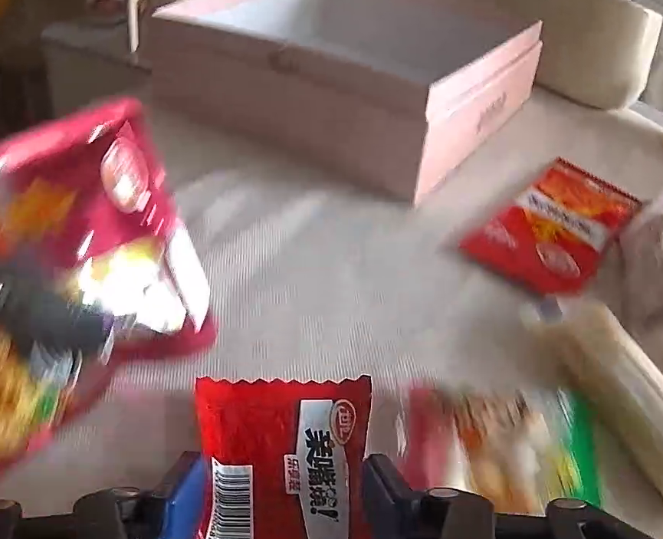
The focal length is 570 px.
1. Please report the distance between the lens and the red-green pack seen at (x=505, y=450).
About 6.6 inches
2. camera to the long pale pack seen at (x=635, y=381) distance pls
About 7.5 inches
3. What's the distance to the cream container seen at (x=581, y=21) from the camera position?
About 15.8 inches
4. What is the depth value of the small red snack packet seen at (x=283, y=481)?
About 6.2 inches
